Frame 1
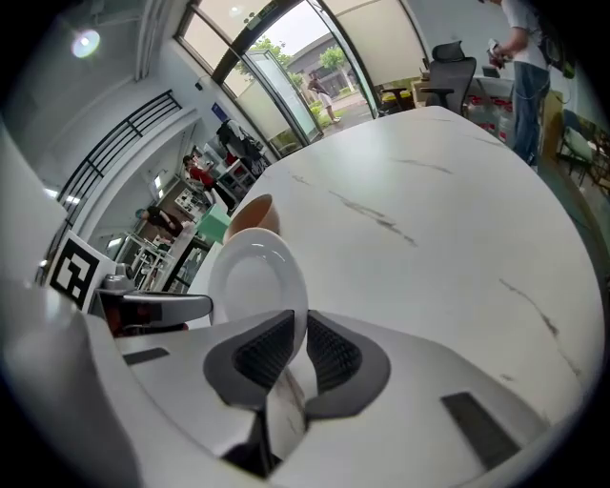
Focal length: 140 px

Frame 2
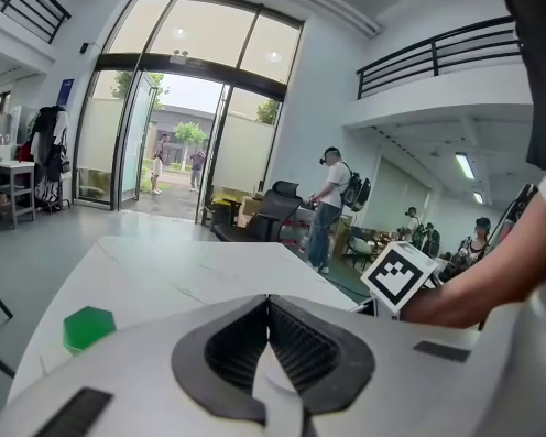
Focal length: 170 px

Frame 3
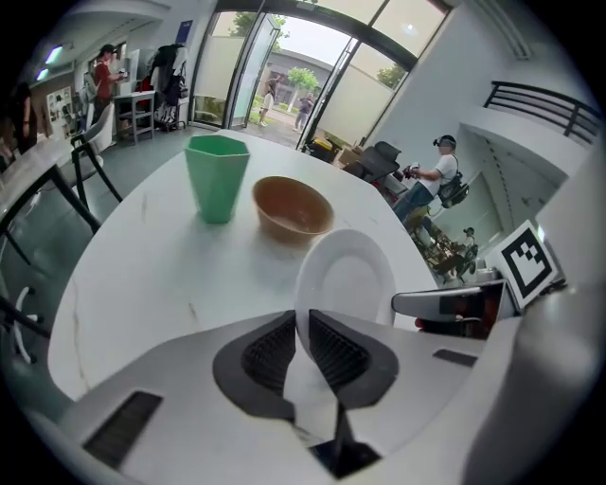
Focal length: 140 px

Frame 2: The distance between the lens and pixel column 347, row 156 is 2929 millimeters.
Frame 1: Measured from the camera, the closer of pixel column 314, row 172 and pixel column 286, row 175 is pixel column 314, row 172.
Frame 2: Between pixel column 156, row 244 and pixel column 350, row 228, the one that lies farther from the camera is pixel column 350, row 228.
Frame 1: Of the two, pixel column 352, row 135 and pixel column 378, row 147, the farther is pixel column 352, row 135.
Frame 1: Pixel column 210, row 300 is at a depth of 153 millimeters.
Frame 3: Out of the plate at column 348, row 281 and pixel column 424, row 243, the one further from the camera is pixel column 424, row 243.
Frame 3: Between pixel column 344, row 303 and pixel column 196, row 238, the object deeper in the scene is pixel column 196, row 238.
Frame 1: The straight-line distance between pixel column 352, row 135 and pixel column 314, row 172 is 183 millimeters.
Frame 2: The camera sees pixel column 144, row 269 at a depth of 348 millimeters.
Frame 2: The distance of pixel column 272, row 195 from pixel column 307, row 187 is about 1147 millimeters.
